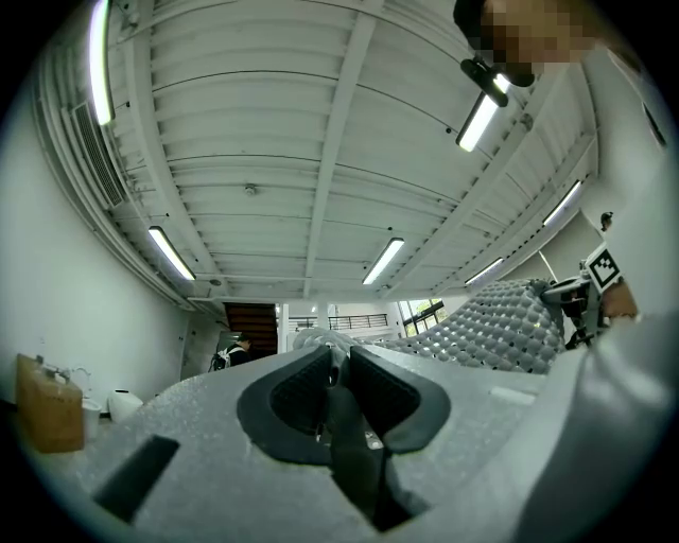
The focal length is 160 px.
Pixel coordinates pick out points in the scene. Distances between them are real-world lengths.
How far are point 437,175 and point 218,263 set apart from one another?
11.673 feet

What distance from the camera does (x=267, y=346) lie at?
3.930 metres

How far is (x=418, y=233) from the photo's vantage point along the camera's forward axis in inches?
93.94

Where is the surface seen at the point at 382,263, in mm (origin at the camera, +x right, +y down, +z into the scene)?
(648, -48, 2374)

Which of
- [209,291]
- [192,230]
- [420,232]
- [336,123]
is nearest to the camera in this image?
[336,123]

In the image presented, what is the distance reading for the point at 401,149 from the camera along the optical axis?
4.271 ft

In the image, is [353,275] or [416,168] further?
[353,275]

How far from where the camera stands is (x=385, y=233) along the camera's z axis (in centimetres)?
231.5

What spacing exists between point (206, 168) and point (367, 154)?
161.9cm

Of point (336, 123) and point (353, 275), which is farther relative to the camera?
point (353, 275)

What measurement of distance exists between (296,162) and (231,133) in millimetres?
660

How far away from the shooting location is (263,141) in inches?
44.20

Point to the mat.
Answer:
(499, 325)

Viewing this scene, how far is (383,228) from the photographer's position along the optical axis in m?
2.220

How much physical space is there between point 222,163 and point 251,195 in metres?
0.457

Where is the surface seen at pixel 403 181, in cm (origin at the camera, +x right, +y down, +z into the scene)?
(72.4, -96.3, 161.9)

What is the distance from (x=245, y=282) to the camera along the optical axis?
10.006 ft

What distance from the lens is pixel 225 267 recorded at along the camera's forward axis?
256.2cm
